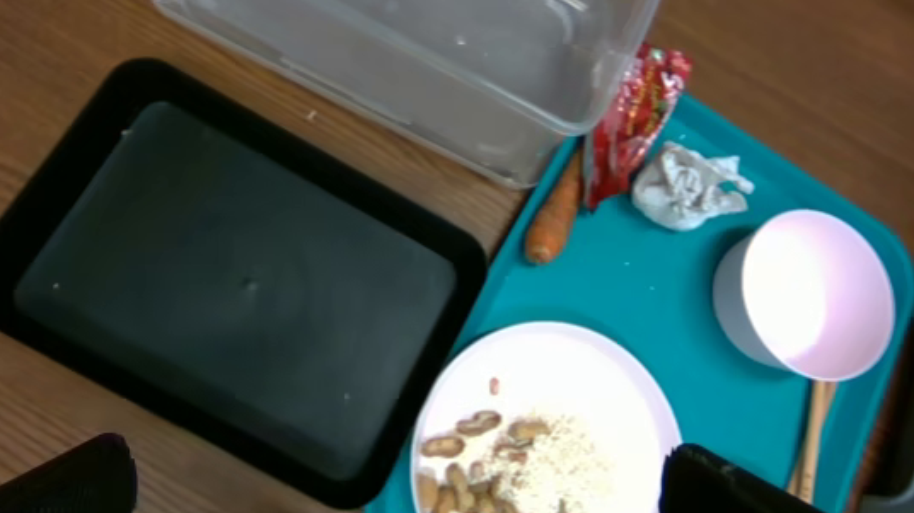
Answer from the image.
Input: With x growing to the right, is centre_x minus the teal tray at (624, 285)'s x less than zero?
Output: yes
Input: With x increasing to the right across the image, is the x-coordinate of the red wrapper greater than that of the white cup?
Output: no
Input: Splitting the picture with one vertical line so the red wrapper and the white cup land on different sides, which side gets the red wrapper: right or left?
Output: left
